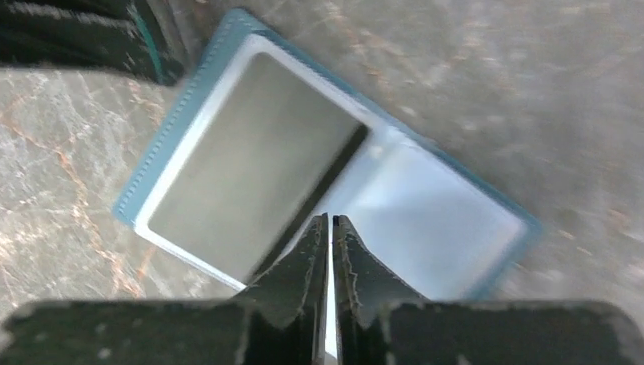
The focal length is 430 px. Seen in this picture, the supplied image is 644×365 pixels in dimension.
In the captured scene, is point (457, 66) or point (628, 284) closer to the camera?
point (457, 66)

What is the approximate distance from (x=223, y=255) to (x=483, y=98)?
0.414ft

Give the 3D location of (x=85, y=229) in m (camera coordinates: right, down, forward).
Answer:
(-0.107, 0.021, 0.198)

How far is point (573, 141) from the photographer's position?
0.178m

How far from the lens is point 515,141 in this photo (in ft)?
0.589

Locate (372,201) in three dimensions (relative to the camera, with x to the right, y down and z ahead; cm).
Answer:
(2.1, 0.8, 17.6)

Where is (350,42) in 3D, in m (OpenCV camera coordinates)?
(0.012, -0.056, 0.173)

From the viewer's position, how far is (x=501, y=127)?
0.178 m

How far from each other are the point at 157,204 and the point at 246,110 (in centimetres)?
5.4

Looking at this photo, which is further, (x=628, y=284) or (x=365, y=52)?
(x=628, y=284)

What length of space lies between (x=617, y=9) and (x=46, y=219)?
258 millimetres

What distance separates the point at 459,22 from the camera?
169 mm

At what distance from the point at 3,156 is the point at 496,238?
0.220 metres

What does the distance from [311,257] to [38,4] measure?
3.97 inches

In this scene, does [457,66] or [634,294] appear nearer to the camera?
[457,66]

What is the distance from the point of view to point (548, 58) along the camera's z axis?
0.170 metres

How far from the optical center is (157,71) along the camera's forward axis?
155mm

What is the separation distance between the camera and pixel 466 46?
171mm

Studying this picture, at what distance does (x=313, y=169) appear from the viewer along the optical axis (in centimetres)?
17.3

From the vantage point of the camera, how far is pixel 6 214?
0.651 ft

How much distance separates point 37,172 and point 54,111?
29 mm
